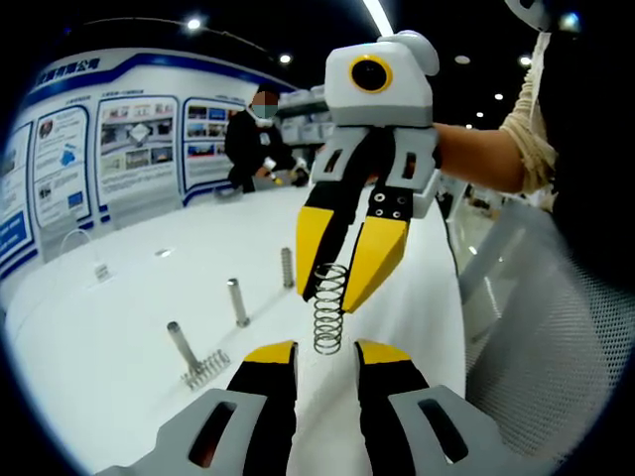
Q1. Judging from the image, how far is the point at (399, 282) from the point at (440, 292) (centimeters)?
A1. The straight-line distance between the point at (399, 282) and the point at (440, 292) is 6.7 centimeters.

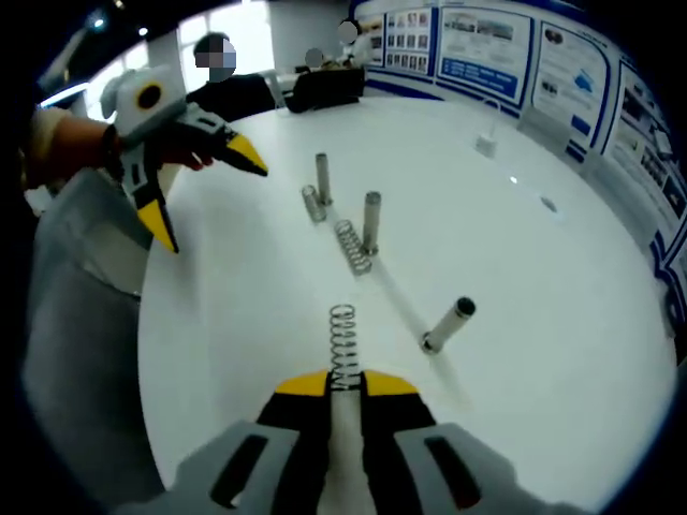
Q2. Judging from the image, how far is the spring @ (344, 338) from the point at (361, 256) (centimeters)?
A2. The straight-line distance between the spring @ (344, 338) and the point at (361, 256) is 7.1 centimeters.

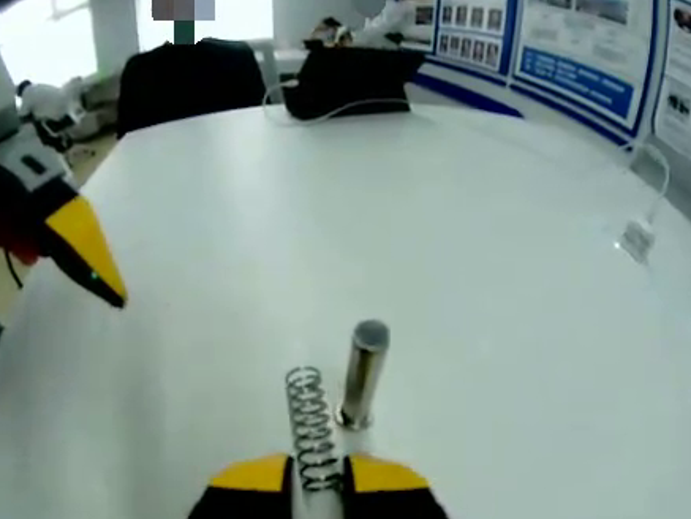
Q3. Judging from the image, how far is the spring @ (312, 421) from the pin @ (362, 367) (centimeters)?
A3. The straight-line distance between the spring @ (312, 421) and the pin @ (362, 367) is 5.0 centimeters.

